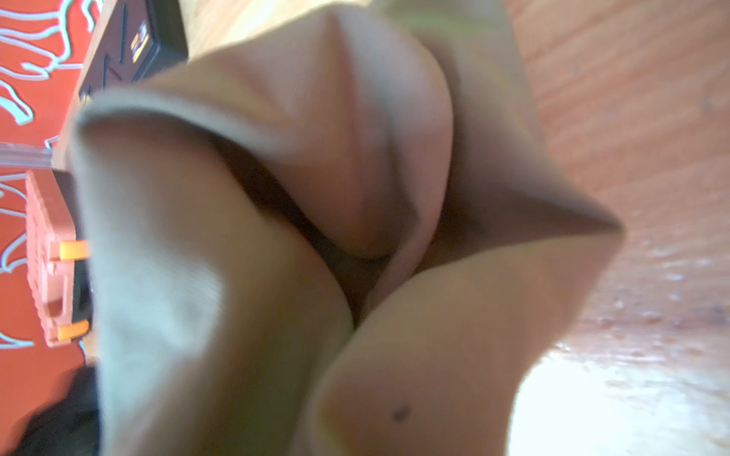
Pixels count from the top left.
Q: Looking at this photo, what's the depth of pixel (x=640, y=232) in inches? Answer in JSON.
A: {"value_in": 3.5}
Q: Tell me the distance between the camera and pixel (x=603, y=57). Measure in inches. Answer in JSON.
A: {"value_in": 3.6}
Q: is the camera less than 3 inches away from pixel (x=653, y=428)
Answer in JSON.
A: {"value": false}
Q: What depth does the camera see pixel (x=638, y=379) at in inches? Answer in JSON.
A: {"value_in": 3.6}
Q: What is the distance between pixel (x=638, y=379) and pixel (x=646, y=283), measured point to point in inches? Answer in JSON.
A: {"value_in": 1.3}
Q: what is distance of pixel (x=640, y=423) to the camera
Measure in inches. Answer in JSON.
A: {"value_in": 3.6}
Q: distance camera pixel (x=627, y=20)
Measure in inches. Answer in JSON.
A: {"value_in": 3.5}
